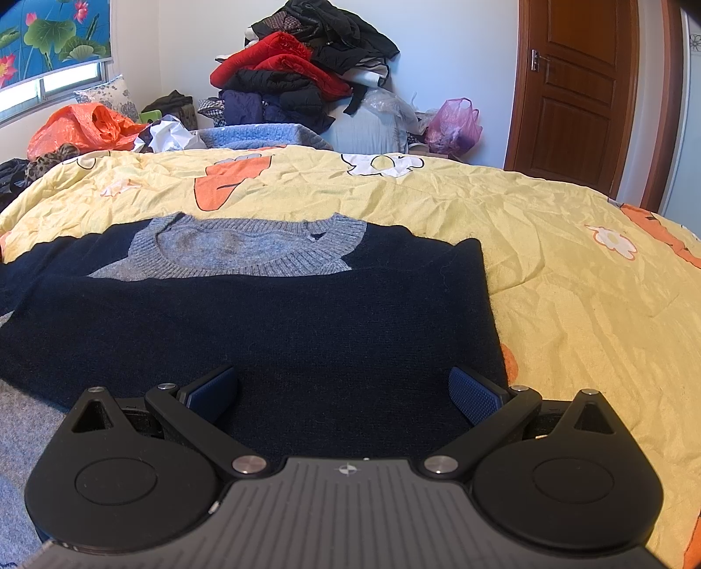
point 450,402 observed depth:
0.13 m
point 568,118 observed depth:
1.51 m
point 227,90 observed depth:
1.30 m
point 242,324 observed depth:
0.17 m
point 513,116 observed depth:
1.65 m
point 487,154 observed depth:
1.86 m
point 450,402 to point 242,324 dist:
0.11 m
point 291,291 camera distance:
0.19 m
